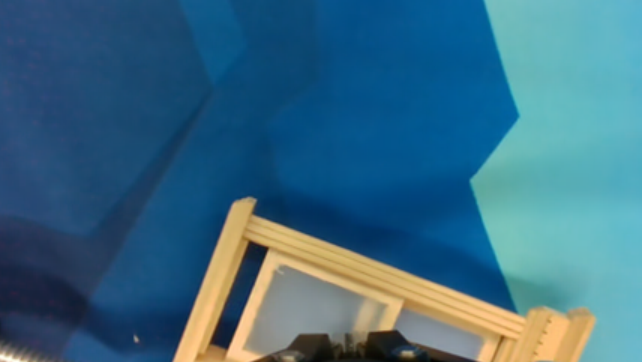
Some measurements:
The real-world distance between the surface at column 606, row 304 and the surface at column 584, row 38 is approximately 11.0cm.
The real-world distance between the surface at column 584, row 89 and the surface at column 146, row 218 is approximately 18.5cm.
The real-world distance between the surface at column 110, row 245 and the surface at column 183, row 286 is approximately 3.4cm.
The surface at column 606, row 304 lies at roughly 28.0cm from the camera.
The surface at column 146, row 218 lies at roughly 28.2cm from the camera.
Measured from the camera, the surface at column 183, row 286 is 28.6cm away.
